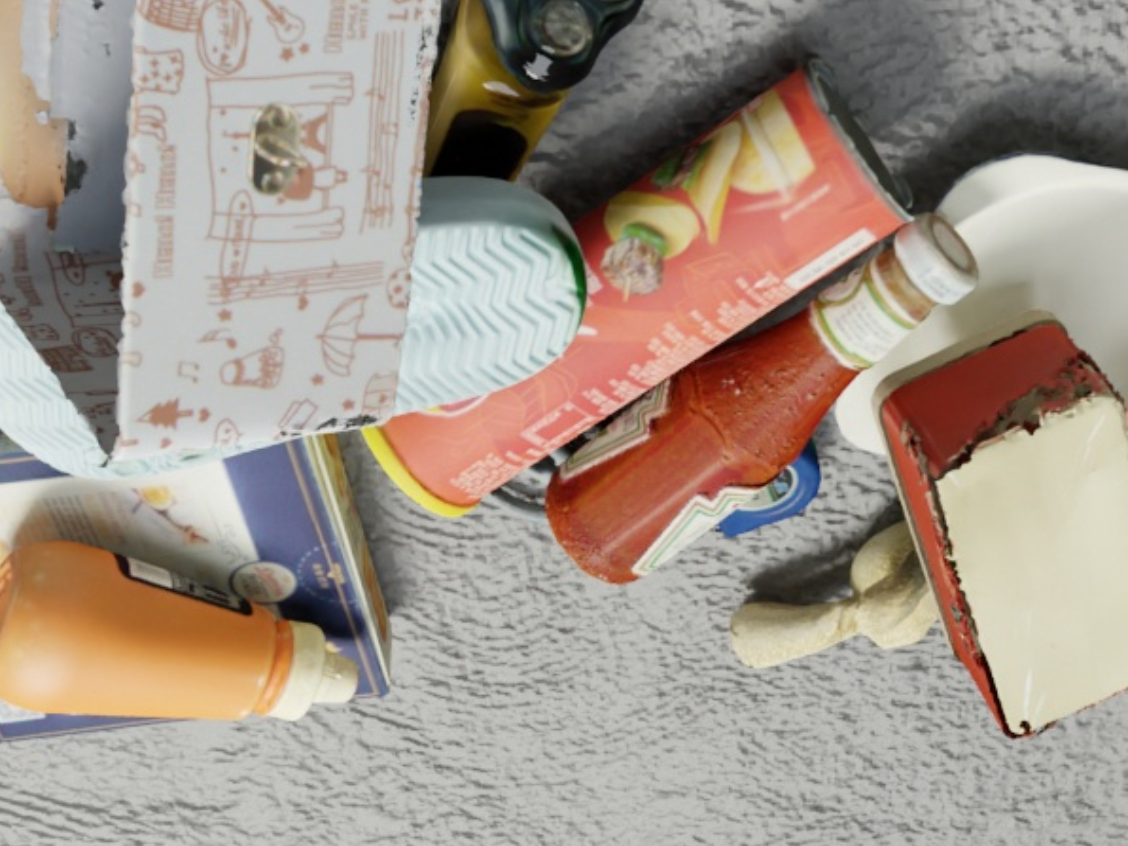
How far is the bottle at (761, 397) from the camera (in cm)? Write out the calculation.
Opposite edges: (559, 542), (977, 263)
True size parallel to the image plane ~ 19.8 cm
Size in the image = sqrt((977 - 559)**2 + (542 - 263)**2) = 503 px
Focal length ~ 1740 px
Distance = focal length * true size / size in the image = 1740 * 19.8 / 503 = 68.5 cm
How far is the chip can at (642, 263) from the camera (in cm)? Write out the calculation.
Opposite edges: (380, 462), (866, 136)
True size parallel to the image plane ~ 21.8 cm
Size in the image = sqrt((866 - 380)**2 + (462 - 136)**2) = 585 px
Distance = focal length * true size / size in the image = 1740 * 21.8 / 585 = 64.8 cm
